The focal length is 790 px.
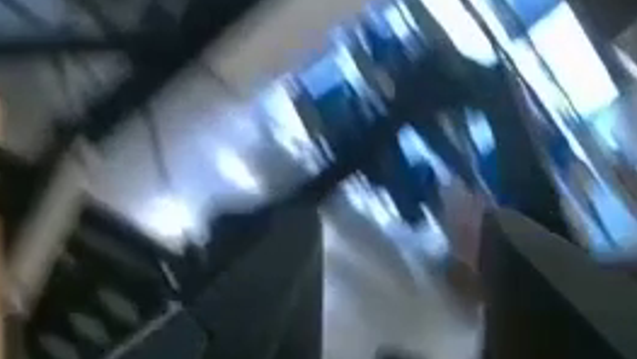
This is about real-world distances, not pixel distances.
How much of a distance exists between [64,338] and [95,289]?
2.76 inches

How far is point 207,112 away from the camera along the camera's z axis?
440.5 cm

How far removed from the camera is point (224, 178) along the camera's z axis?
3948 mm

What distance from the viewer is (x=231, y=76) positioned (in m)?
5.08

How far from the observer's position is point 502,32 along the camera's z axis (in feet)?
17.26

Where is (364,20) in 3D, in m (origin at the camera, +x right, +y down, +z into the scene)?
(0.301, -1.038, 5.041)

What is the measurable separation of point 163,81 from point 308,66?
450.1 cm

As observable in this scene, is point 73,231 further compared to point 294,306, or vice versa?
point 73,231

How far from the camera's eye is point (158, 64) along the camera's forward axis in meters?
0.68

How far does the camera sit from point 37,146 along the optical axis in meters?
0.72

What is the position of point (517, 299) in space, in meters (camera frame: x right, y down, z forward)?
(0.023, 0.013, 0.090)

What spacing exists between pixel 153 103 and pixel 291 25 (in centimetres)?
434.1

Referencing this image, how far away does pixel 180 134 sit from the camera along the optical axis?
12.625 feet

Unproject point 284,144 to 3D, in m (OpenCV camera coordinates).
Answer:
(-0.216, -0.236, 5.087)

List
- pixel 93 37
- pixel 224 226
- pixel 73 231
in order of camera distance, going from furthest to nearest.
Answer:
pixel 224 226
pixel 73 231
pixel 93 37

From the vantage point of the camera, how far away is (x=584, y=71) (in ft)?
17.92

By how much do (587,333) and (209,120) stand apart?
4.37m

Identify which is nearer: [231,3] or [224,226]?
[231,3]

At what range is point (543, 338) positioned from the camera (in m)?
0.08

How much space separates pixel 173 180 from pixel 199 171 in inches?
12.00

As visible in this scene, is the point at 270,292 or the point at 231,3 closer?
the point at 270,292

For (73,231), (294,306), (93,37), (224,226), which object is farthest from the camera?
(224,226)

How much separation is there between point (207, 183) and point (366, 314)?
1230mm
